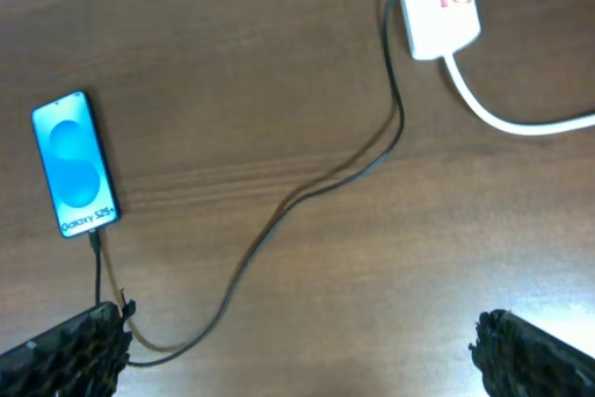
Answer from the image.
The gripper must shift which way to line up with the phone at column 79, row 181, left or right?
left
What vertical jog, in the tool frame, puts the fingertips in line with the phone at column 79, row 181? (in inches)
down 3.9
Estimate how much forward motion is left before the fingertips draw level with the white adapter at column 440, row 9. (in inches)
13.0
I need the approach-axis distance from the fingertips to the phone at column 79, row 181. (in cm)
31.6
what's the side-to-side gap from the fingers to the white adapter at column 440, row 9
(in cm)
right 12.8
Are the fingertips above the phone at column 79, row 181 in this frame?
no
